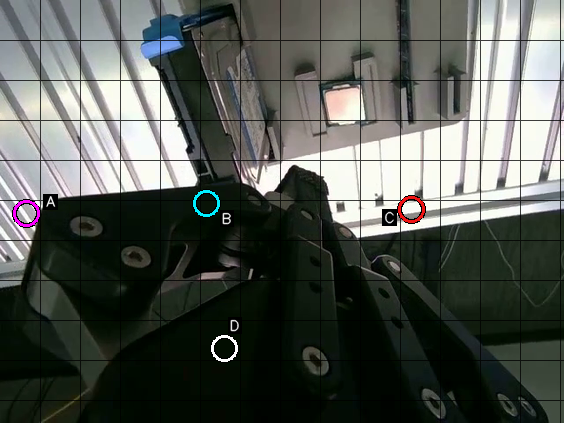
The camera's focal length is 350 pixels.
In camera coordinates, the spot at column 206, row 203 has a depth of 10 cm.
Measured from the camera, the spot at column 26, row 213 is 38 cm away.
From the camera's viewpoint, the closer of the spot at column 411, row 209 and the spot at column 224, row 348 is the spot at column 224, row 348.
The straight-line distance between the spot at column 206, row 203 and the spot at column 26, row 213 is 38 cm.
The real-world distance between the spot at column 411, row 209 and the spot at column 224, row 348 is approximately 33 cm.
